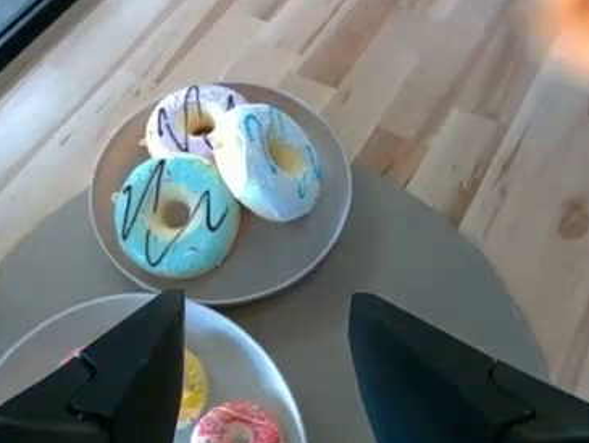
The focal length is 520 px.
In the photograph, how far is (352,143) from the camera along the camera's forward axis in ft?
1.364

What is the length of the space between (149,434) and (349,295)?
0.947 feet

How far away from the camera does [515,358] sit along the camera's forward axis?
336 mm

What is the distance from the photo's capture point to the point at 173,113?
381mm

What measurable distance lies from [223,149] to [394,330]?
0.254m

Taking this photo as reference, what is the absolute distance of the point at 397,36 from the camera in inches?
18.83

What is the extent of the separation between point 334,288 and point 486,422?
0.291 meters

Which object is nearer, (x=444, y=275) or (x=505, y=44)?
(x=444, y=275)

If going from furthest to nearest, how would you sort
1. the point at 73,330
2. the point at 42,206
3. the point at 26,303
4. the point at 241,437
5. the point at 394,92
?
the point at 394,92 → the point at 42,206 → the point at 26,303 → the point at 73,330 → the point at 241,437

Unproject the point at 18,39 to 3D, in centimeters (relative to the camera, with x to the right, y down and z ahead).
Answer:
(-25.8, -17.0, 46.0)

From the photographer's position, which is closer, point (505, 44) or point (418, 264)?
point (418, 264)

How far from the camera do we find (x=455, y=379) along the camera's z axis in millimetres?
73

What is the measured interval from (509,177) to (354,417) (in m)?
0.211

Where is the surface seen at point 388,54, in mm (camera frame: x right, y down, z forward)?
(79, -144, 466)

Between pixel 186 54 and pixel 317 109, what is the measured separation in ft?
0.437

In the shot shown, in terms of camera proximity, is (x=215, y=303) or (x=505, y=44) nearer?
(x=215, y=303)

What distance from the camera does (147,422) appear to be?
70 millimetres

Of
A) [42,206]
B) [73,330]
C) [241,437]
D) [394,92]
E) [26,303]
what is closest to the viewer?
[241,437]

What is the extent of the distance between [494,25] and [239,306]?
0.344m

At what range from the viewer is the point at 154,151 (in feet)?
1.226

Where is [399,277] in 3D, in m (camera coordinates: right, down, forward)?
(0.069, 0.037, 0.361)

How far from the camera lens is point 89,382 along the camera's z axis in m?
0.064

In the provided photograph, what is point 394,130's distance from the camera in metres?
0.423
